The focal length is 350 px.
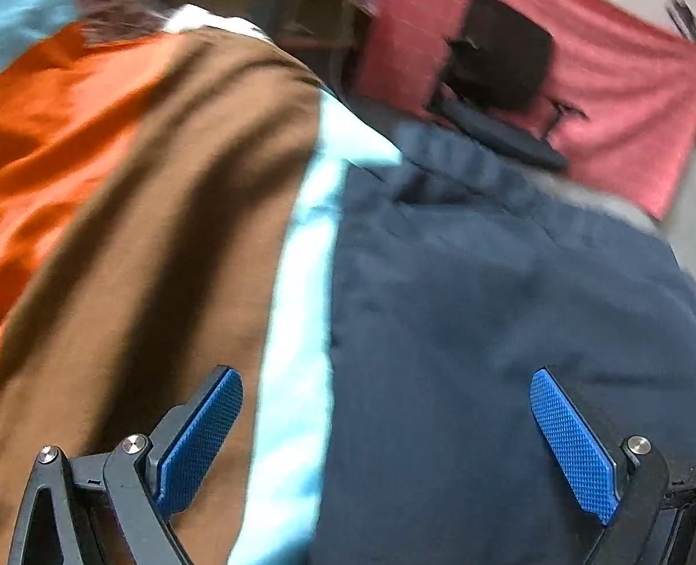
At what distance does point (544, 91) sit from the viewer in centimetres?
123.0

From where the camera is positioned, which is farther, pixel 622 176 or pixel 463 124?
pixel 622 176

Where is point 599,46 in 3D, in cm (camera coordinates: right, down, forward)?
(110.8, -106.4, 101.2)

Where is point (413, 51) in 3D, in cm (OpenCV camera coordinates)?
(25.4, -96.9, 123.3)

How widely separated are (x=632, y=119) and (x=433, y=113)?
3.673 ft

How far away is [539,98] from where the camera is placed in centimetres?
118.0

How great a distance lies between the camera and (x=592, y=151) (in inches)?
52.76

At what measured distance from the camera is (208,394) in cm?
9.3

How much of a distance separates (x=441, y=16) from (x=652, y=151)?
129.7 cm

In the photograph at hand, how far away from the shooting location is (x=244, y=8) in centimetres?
43.1

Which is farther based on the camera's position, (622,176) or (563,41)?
(622,176)

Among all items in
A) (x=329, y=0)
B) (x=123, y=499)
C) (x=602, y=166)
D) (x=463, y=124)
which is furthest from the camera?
(x=602, y=166)

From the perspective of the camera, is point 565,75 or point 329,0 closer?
point 329,0

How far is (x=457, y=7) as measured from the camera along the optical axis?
1.075 meters

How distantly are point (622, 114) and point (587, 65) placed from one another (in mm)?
314

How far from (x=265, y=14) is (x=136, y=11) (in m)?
0.215

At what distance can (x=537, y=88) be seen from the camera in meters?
1.148

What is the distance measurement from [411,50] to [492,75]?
0.360 meters

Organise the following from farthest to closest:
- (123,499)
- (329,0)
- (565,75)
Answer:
1. (565,75)
2. (329,0)
3. (123,499)

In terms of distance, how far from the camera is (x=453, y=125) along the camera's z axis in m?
0.992

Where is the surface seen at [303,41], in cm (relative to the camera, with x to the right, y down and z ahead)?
(-9.9, -47.1, 57.6)

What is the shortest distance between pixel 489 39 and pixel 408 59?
0.365 meters

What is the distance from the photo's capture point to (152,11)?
0.372 metres
